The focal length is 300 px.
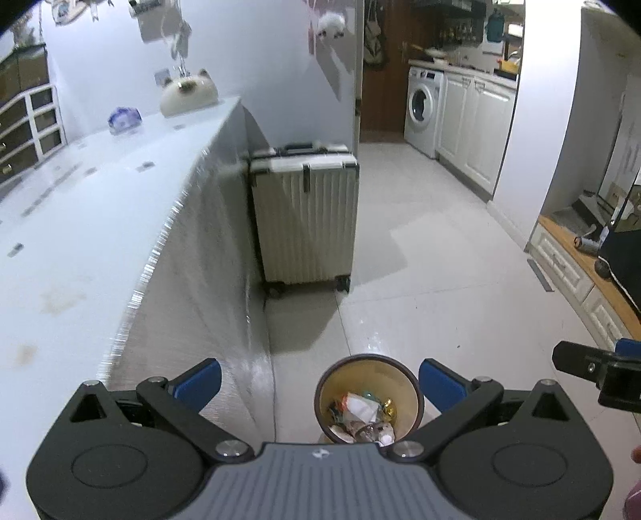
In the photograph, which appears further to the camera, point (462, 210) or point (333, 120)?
point (462, 210)

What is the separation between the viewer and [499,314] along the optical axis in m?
1.110

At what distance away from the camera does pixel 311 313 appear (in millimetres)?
1131

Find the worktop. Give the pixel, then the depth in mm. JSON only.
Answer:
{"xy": [80, 240], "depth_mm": 220}

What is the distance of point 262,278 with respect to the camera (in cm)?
114.8

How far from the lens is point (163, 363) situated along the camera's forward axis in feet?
0.612

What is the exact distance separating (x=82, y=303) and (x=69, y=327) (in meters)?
0.022

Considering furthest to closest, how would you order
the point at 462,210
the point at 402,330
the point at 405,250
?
the point at 462,210 → the point at 405,250 → the point at 402,330

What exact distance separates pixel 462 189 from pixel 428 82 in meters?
1.058

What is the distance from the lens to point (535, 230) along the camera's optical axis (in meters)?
1.312

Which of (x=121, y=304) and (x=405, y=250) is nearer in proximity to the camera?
(x=121, y=304)

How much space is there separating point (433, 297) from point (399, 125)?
2.493 m

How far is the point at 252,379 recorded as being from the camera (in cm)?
56.9

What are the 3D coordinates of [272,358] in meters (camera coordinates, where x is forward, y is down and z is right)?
(0.987, 0.222, -0.159)

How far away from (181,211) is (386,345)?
0.892m

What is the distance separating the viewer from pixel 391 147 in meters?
2.578

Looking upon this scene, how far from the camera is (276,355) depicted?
0.994 metres

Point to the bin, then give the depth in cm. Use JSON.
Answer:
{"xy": [367, 394], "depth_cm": 76.2}

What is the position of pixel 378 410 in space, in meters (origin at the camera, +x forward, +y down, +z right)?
(0.719, 0.302, 0.152)
